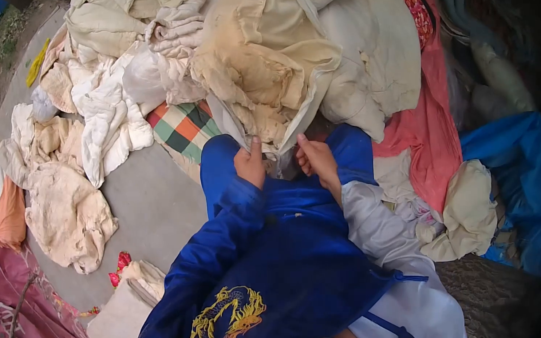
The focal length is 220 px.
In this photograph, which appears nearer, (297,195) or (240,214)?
(240,214)

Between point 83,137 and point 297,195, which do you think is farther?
point 83,137

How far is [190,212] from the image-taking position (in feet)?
3.654

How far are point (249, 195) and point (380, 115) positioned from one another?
500 millimetres

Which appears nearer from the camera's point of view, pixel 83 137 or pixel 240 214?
pixel 240 214

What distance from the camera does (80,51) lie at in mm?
894

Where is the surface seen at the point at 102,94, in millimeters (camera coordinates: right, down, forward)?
(-901, -396, 910)

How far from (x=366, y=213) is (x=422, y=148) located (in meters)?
0.849

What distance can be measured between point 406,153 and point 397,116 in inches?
8.24

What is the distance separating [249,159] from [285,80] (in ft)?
0.700

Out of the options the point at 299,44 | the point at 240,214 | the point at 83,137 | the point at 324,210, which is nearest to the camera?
the point at 240,214

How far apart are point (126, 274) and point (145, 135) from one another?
0.834m

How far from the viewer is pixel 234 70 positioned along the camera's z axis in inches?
16.56

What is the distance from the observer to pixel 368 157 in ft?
2.009

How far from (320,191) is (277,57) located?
37.4 cm

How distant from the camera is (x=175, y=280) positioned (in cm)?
38.0

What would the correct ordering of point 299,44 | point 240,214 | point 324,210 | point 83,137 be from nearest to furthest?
1. point 240,214
2. point 299,44
3. point 324,210
4. point 83,137

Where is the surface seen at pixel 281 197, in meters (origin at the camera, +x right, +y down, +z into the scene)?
(0.031, 0.075, 0.595)

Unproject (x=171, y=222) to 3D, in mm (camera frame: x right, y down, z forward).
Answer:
(-536, 304, 1119)

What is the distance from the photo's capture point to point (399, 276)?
0.807 ft

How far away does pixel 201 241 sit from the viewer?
45.2 centimetres

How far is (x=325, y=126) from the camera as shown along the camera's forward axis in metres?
0.912

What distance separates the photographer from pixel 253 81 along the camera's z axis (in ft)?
1.547
